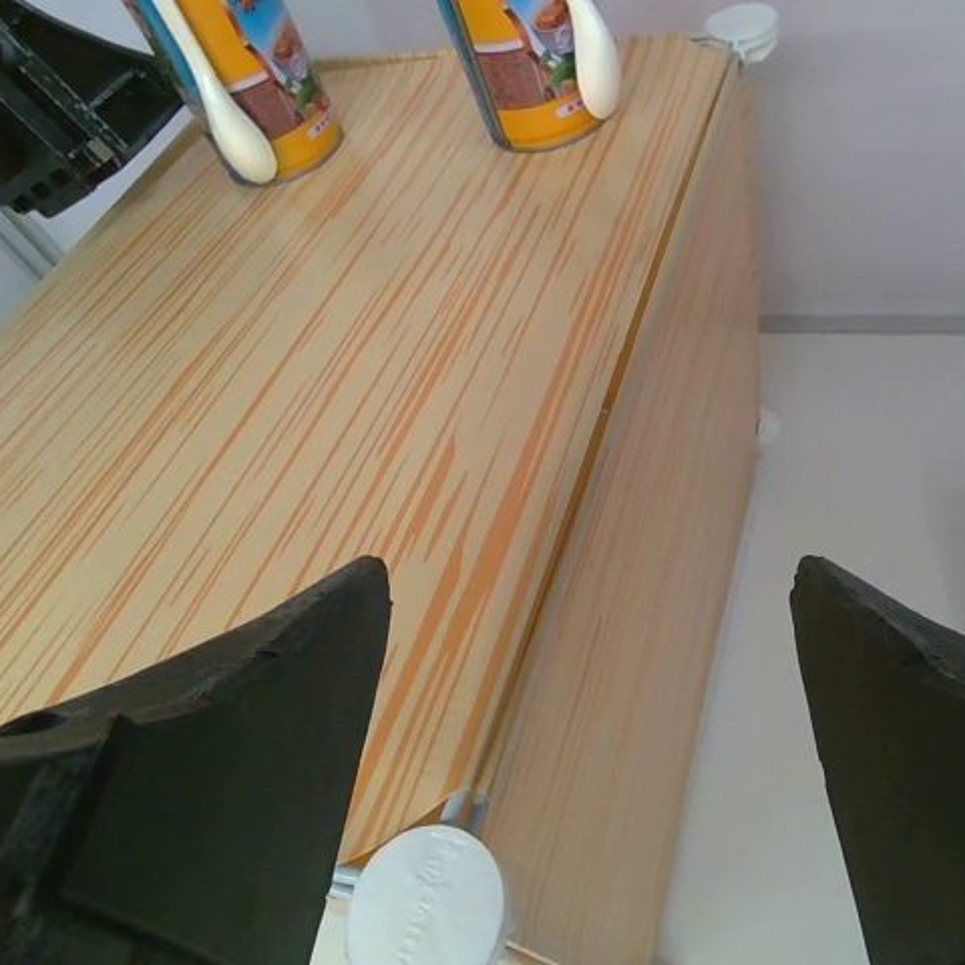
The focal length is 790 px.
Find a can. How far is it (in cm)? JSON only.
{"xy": [515, 45], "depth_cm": 32.5}
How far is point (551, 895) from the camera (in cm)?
24.5
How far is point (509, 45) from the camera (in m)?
0.325
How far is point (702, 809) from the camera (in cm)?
47.2
